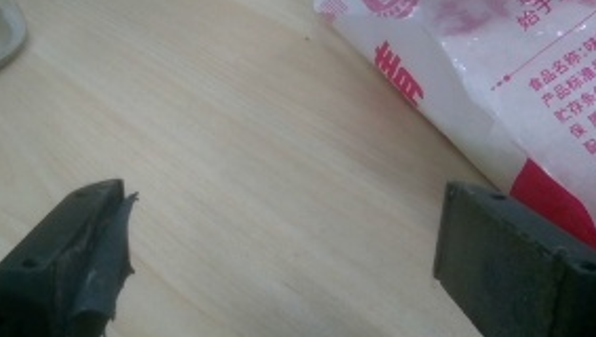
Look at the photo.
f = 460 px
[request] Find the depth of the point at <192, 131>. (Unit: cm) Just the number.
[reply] 17.2
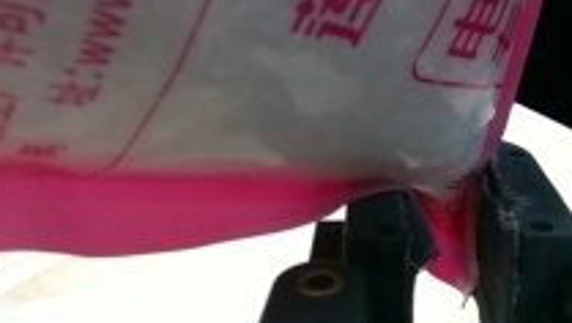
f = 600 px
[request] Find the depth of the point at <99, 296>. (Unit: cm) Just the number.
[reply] 19.3
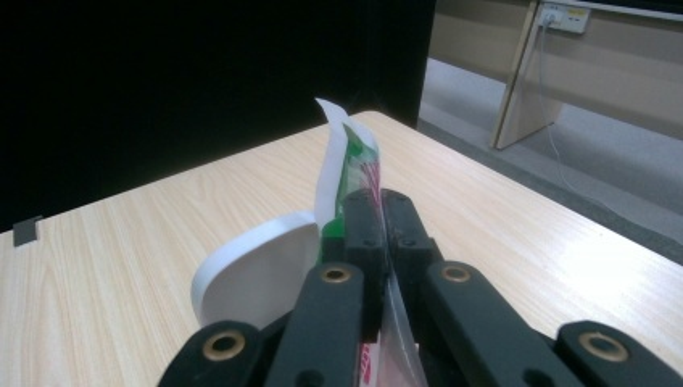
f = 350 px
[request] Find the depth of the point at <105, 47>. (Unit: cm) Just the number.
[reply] 72.1
